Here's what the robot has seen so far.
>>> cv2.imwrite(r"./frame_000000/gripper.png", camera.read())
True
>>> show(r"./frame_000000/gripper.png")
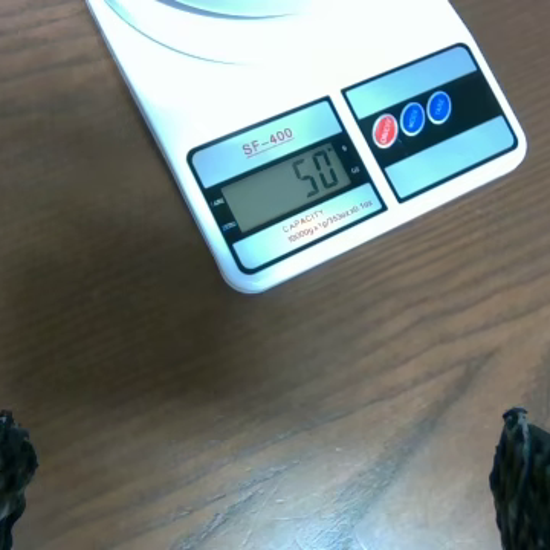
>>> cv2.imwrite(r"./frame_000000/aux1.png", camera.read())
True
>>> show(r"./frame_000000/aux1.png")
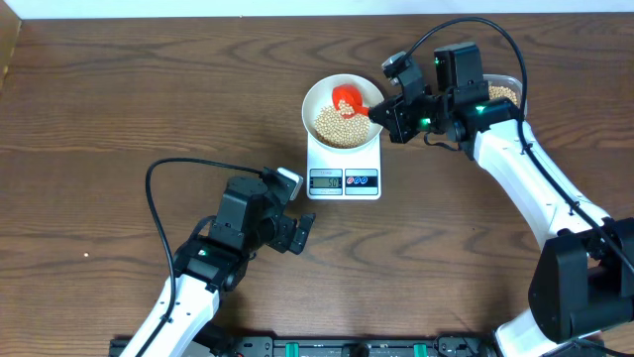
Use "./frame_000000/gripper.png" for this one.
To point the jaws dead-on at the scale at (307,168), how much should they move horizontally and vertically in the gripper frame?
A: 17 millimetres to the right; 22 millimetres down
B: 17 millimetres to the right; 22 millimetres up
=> B: 17 millimetres to the right; 22 millimetres up
